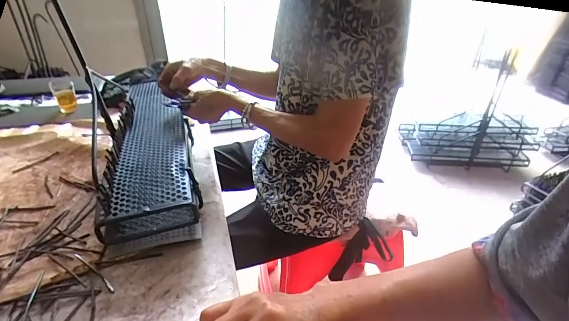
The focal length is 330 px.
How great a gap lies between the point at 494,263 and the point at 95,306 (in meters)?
0.490

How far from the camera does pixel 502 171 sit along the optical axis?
1.961 metres

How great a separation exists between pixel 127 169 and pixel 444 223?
1.879 m

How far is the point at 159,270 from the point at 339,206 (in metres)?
0.359

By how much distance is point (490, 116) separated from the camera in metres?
1.948

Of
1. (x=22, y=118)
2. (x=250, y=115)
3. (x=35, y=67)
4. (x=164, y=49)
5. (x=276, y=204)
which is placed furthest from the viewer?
(x=164, y=49)

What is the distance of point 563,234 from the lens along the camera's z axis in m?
0.261

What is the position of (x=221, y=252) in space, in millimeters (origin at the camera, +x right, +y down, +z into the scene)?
(-101, 149, 540)

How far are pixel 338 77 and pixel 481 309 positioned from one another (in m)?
0.363

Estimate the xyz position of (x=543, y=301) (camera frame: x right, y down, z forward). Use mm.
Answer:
(209, 113, 270)

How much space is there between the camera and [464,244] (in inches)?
77.71

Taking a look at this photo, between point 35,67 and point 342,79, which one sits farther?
point 35,67

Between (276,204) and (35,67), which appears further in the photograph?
(35,67)

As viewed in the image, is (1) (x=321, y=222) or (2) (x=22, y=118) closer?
(1) (x=321, y=222)

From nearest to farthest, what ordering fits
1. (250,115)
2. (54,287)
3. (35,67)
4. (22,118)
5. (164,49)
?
(54,287) → (250,115) → (22,118) → (35,67) → (164,49)

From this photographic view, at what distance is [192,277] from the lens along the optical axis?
1.634 feet

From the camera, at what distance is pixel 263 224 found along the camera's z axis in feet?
2.311

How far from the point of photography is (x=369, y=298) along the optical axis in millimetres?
308

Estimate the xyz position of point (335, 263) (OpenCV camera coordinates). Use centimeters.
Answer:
(12.2, 24.8, 80.4)

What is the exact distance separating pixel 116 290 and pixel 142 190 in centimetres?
15.1

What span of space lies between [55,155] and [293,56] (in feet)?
2.046

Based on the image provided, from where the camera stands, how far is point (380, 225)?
77.5 cm

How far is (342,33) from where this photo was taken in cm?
50.6
